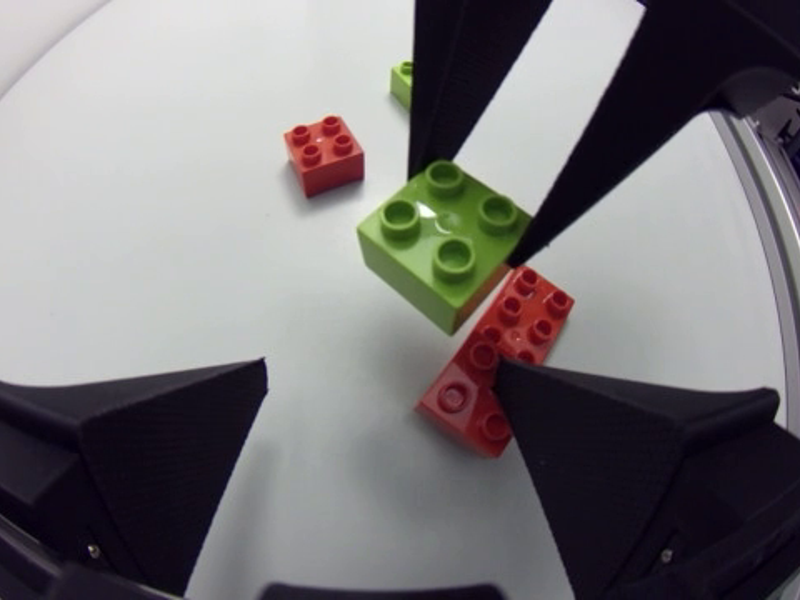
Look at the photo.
The vertical direction in the picture that takes the green brick at <439, 235> to the red two-by-two brick at <320, 142> is up.
Against the green brick at <439, 235>, in depth from the camera, the red two-by-two brick at <320, 142> is farther.
